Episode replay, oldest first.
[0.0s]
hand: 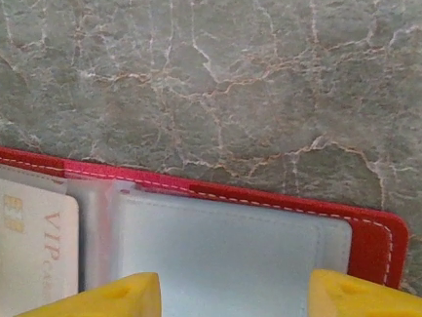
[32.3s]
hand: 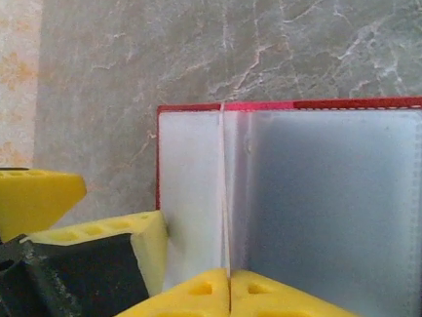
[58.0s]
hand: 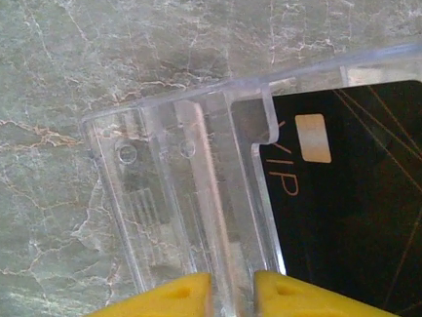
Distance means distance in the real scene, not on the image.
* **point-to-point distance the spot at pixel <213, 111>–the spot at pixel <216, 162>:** 2.0 cm.
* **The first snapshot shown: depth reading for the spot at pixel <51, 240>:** 12.7 cm.
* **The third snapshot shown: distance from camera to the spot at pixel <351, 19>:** 14.6 cm.
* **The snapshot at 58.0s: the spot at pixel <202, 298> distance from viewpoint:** 7.7 cm.
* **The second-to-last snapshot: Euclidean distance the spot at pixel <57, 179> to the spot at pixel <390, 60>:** 21.3 cm.
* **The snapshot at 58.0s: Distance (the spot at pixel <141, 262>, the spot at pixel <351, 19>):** 13.0 cm.
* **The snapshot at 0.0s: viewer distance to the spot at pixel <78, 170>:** 12.2 cm.
